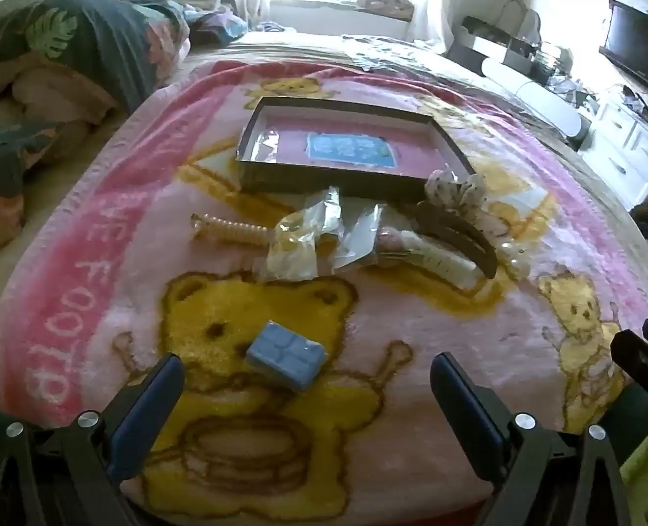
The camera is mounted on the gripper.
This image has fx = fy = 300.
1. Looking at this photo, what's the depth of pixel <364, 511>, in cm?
15.3 centimetres
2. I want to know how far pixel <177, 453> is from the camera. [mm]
154 millimetres
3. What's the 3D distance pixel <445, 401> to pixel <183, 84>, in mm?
711 millimetres
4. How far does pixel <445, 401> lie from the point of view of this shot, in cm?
9.5 centimetres
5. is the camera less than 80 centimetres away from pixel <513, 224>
yep
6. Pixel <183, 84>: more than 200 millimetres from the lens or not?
yep
